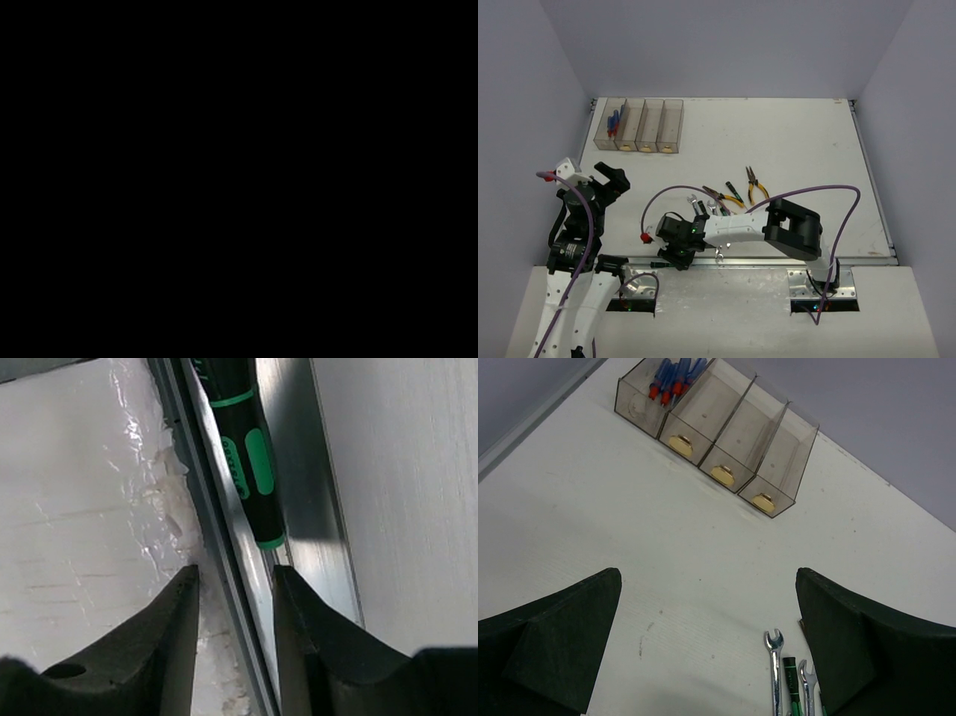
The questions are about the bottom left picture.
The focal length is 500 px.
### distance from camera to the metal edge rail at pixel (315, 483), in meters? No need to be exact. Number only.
0.14

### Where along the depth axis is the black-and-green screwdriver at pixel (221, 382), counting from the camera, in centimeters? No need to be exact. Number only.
13

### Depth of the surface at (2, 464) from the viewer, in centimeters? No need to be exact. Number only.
15

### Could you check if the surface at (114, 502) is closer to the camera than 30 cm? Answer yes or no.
Yes.

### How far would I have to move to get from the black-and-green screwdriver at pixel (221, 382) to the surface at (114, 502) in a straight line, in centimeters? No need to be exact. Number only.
5

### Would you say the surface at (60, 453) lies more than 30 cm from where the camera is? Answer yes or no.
No.

